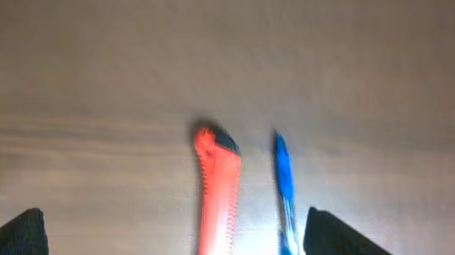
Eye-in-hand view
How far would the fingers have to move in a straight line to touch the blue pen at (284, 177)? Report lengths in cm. 25.3cm.
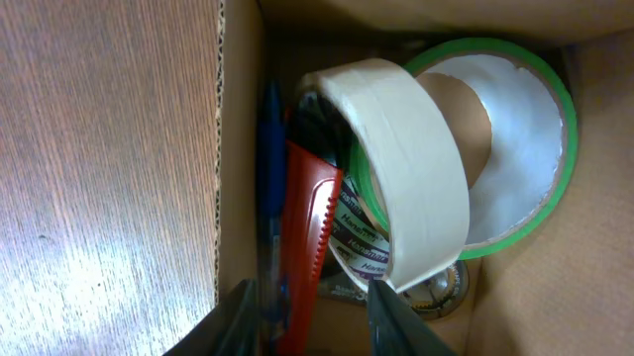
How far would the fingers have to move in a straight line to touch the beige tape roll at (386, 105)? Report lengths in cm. 6.4cm.
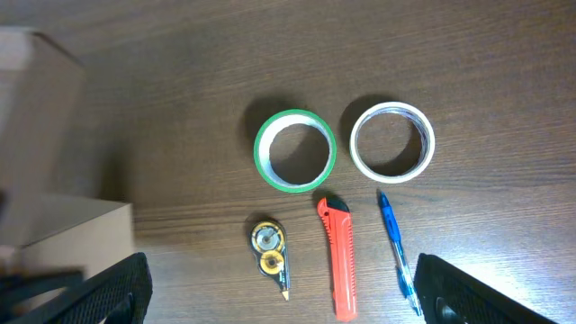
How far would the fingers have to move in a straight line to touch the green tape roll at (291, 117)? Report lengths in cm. 24.4cm.
